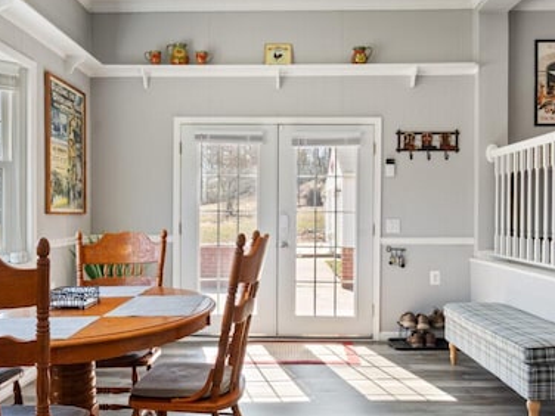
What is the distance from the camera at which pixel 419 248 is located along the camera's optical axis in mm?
4631

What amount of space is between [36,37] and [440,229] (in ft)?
11.3

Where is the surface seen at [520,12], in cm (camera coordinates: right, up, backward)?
(206, 166, -464)

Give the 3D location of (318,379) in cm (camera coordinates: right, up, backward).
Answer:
(27, -115, -355)

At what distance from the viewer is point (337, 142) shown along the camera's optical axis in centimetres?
464

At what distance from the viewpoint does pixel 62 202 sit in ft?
13.2

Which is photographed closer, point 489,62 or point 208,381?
point 208,381

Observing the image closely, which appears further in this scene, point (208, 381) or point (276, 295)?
point (276, 295)

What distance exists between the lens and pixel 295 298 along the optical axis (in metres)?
4.68

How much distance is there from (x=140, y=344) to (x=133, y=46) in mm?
3650

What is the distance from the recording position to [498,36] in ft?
15.0

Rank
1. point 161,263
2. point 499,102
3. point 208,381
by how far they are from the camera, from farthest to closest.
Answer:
1. point 499,102
2. point 161,263
3. point 208,381

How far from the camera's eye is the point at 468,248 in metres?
4.62

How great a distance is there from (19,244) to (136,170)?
1.40 m

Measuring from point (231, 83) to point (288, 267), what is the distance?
167cm

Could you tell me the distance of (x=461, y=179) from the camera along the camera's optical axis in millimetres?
4624

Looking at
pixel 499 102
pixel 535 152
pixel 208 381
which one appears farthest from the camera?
pixel 499 102

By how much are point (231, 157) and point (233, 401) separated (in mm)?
2925

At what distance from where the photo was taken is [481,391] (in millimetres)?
3301

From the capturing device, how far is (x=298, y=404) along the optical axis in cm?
309

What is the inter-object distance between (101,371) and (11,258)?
987 millimetres

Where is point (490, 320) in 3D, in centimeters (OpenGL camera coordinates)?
(132, -70, -332)

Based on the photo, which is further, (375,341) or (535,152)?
(375,341)
